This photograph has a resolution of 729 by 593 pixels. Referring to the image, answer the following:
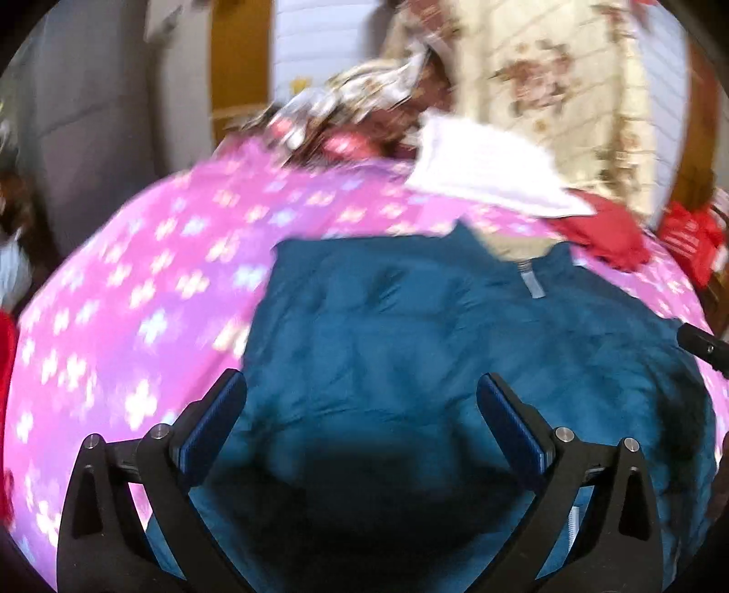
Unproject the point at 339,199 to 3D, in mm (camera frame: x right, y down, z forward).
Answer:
(-37, -171, 466)

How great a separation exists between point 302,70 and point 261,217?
0.805 metres

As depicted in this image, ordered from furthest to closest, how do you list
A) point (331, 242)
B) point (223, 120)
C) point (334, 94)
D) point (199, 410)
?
point (223, 120) > point (334, 94) > point (331, 242) > point (199, 410)

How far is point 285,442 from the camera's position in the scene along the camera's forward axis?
5.21 inches

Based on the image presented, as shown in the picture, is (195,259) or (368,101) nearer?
(195,259)

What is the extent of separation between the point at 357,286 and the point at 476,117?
2.535 ft

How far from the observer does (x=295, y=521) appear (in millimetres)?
108

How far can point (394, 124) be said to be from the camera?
639 millimetres

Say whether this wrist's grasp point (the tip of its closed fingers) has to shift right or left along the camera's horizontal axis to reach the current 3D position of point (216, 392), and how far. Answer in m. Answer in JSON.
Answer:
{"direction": "left", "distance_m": 0.051}

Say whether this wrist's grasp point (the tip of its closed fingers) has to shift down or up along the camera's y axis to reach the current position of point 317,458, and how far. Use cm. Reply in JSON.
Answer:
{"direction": "down", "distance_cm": 4.6}

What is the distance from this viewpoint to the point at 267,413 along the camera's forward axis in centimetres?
14.4

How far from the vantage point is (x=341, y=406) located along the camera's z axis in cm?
13.8

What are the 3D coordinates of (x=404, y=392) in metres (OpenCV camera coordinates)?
(0.023, 0.049, 0.140)

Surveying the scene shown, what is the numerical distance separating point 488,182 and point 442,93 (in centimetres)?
37.3

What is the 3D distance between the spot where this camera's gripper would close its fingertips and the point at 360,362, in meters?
0.020

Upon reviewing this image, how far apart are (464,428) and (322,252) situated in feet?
0.576

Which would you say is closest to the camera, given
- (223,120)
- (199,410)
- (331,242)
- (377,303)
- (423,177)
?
(199,410)

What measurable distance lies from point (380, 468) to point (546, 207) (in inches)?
23.60

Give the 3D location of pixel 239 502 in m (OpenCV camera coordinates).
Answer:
(-0.067, 0.112, 0.113)

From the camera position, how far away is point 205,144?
104.1 centimetres

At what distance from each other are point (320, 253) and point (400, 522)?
0.204m

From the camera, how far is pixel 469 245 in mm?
322

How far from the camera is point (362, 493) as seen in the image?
11.1 centimetres

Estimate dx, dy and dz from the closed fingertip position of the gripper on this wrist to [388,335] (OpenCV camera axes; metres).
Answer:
(0.016, -0.013, 0.029)

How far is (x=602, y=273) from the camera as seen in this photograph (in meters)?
0.365

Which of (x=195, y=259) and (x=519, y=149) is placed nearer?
(x=195, y=259)

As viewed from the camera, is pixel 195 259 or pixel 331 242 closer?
pixel 331 242
